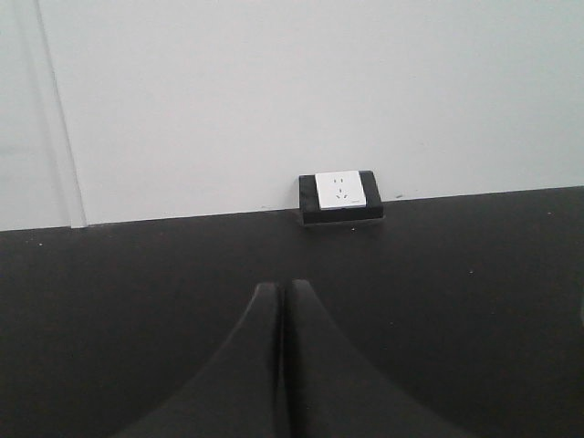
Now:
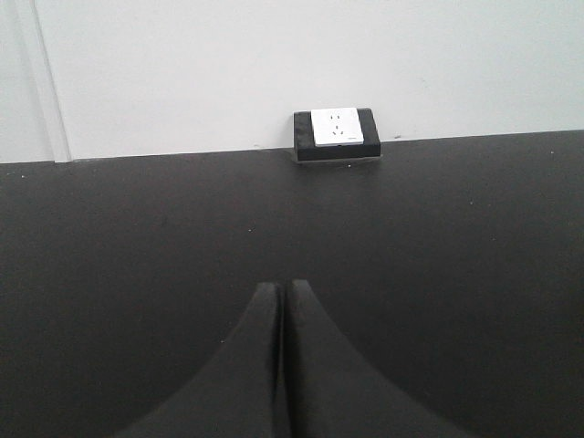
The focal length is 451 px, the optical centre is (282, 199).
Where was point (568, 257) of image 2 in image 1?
[565, 330]
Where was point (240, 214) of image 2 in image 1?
[249, 284]
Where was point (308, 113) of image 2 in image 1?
[313, 177]
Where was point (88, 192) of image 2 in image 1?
[104, 262]
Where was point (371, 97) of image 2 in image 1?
[372, 161]
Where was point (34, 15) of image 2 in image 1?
[55, 93]
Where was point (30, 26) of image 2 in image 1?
[51, 104]
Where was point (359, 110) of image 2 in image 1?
[362, 173]
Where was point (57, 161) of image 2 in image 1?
[73, 226]
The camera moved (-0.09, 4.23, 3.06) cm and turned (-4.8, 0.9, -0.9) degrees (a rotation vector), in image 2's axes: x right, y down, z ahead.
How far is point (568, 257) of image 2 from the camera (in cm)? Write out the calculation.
Match in image 1: (565, 330)
Lens distortion: small
Corrected for the turn = (565, 330) rotated by (4.8, -0.9, 0.9) degrees = (548, 293)
Disparity in y = 293 - 257 = 36 px
Pixels from centre = 293 - 199 = 94 px
Depth = (focal length * move down - pixels from centre * move ahead) / disparity = (451 * 4.23 - 94 * 3.06) / 36 = (1907.73 - 287.64) / 36 = 1620.09 / 36 = 45.0 cm
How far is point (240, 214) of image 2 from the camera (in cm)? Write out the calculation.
Match in image 1: (249, 284)
Lens distortion: small
Corrected for the turn = (249, 284) rotated by (4.8, -0.9, 0.9) degrees = (241, 245)
Disparity in y = 245 - 214 = 31 px
Pixels from centre = 245 - 199 = 46 px
Depth = (focal length * move down - pixels from centre * move ahead) / disparity = (451 * 4.23 - 46 * 3.06) / 31 = (1907.73 - 140.76) / 31 = 1766.97 / 31 = 57.0 cm
